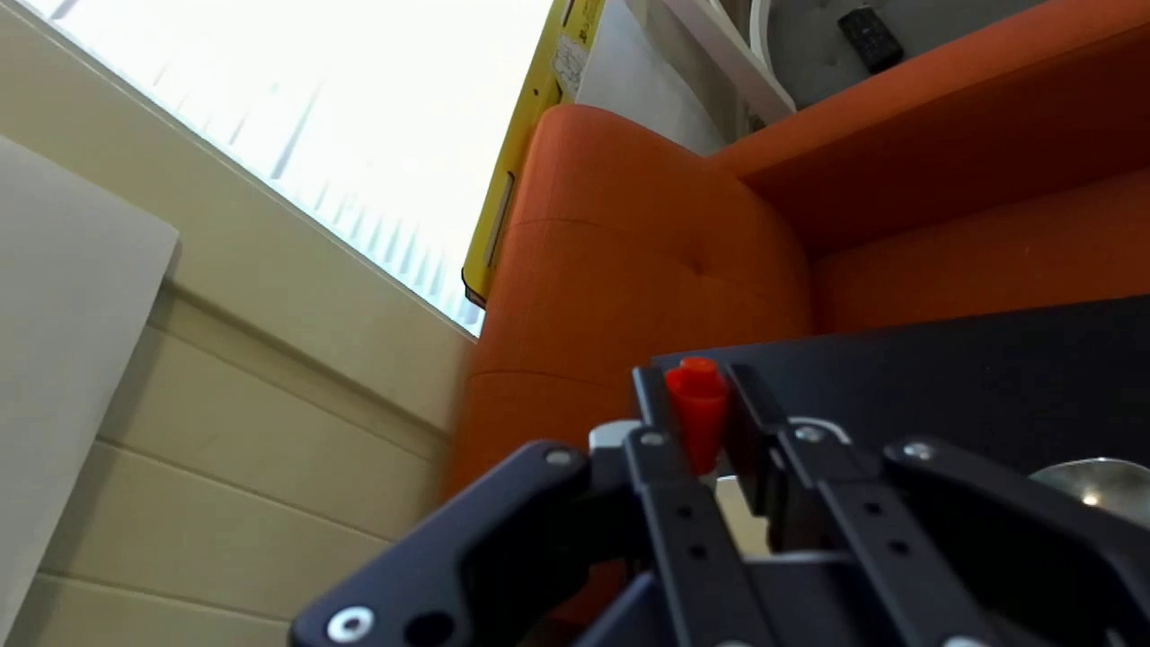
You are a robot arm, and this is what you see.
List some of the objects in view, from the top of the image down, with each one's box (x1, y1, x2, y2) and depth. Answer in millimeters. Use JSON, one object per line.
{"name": "orange sofa", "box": [447, 0, 1150, 493], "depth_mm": 794}
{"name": "black remote control", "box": [837, 5, 904, 75], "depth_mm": 1075}
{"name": "metal bowl", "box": [1031, 457, 1150, 528], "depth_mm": 289}

